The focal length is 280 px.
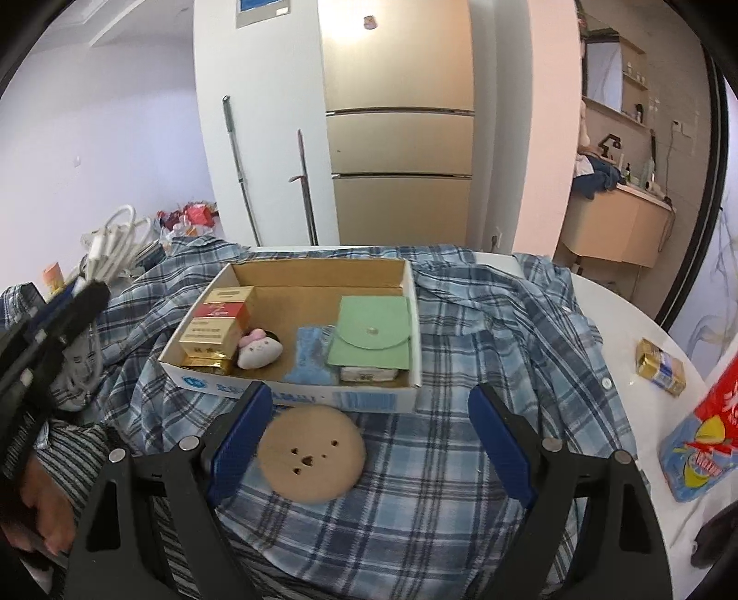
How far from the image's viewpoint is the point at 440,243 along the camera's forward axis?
1095 millimetres

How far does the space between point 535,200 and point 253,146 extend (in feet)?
4.921

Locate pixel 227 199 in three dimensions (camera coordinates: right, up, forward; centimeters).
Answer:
(-91.1, 70.2, 158.1)

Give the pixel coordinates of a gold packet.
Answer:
[660,367]

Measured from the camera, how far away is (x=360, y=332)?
0.261 meters

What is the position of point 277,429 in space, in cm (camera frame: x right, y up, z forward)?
(-6.9, -9.3, 19.5)

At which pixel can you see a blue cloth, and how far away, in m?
(310,356), 0.232 m

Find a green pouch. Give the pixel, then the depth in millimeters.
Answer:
[372, 339], 254 millimeters

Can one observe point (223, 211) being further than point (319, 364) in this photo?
Yes

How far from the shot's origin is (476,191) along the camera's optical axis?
56.03 inches

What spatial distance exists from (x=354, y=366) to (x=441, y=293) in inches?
6.42

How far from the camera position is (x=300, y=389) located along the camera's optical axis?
0.205m

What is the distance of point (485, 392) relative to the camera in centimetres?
10.1

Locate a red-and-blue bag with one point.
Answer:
(706, 443)

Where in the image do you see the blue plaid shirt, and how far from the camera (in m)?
[485,323], 0.291 m

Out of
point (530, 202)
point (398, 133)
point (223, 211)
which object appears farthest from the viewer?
point (223, 211)

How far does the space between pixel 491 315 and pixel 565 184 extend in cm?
107.5

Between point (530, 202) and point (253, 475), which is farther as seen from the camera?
point (530, 202)

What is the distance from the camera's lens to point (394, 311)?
283 millimetres

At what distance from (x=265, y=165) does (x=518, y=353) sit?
1.648m

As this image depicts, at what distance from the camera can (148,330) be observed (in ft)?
0.893

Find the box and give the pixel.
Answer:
(295,395)

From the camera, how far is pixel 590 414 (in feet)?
0.549
